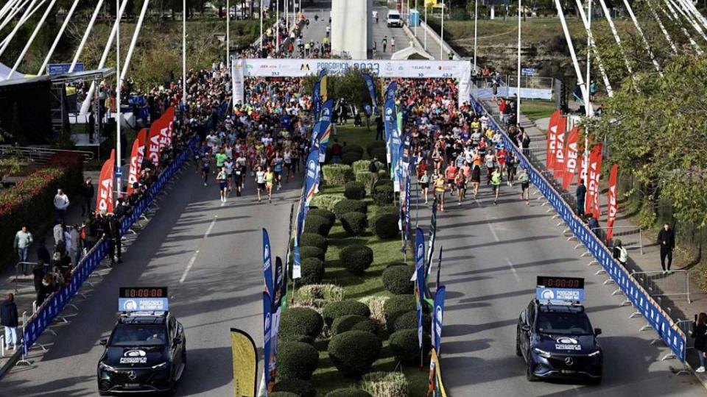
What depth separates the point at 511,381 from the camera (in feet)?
87.1

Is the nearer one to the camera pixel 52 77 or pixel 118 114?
pixel 118 114

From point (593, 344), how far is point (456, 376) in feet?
9.76

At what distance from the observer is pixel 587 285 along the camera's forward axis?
34.6 m

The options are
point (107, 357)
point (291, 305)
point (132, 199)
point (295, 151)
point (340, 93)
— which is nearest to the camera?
point (107, 357)

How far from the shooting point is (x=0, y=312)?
28.0 meters

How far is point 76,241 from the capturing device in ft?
119

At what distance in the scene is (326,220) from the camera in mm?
40406

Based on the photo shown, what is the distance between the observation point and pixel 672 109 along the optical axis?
101ft

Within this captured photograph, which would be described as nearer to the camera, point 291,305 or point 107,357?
point 107,357

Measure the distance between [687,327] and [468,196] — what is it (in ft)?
60.8

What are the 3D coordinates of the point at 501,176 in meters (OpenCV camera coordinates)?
(5.63, -0.83, 48.34)

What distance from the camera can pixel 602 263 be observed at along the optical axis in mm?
36344

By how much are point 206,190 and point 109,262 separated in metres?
12.2

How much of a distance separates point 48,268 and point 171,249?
601 cm

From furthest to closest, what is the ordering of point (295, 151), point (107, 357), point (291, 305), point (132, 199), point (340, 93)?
point (340, 93), point (295, 151), point (132, 199), point (291, 305), point (107, 357)

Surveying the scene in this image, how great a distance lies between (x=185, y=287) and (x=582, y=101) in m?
43.4

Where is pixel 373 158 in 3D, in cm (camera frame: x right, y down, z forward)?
(84, -174, 5488)

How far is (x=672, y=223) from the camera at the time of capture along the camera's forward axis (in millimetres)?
39719

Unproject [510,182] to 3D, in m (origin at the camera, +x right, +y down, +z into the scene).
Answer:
(6.17, -0.62, 49.72)

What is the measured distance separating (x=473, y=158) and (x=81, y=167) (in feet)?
49.1

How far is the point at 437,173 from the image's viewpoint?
1823 inches

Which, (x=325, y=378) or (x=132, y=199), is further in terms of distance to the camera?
(x=132, y=199)
